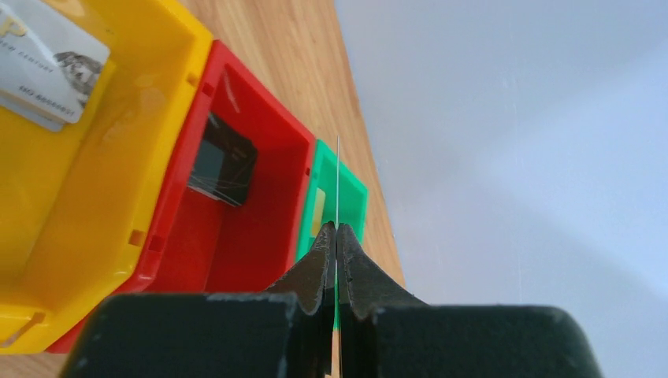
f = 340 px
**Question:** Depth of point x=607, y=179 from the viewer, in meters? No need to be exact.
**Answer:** 0.49 meters

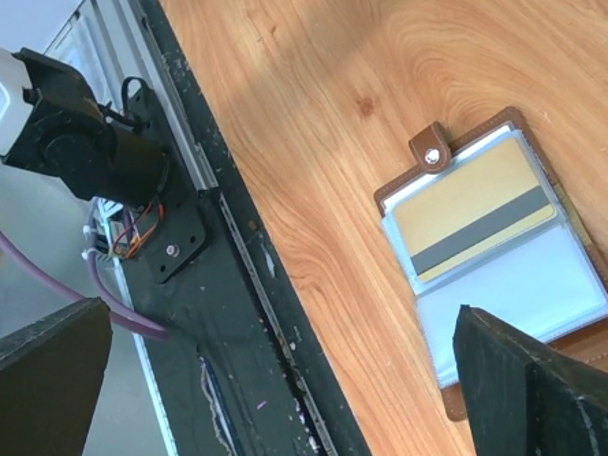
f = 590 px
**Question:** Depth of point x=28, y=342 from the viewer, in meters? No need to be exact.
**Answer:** 0.11 meters

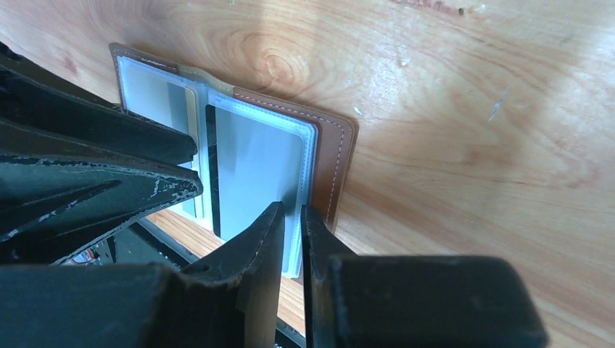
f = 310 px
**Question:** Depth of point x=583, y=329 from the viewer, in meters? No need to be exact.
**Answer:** 0.10 meters

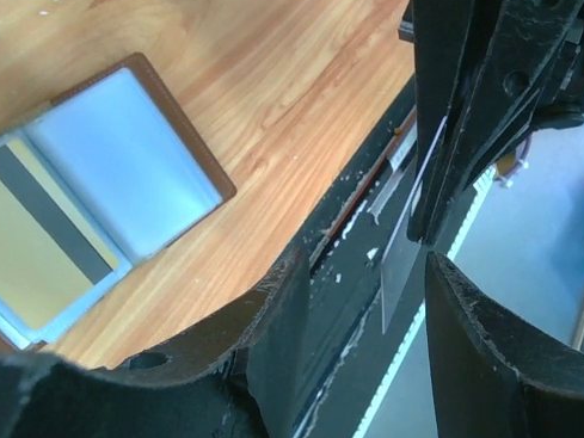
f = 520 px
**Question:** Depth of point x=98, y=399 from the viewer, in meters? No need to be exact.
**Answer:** 0.04 meters

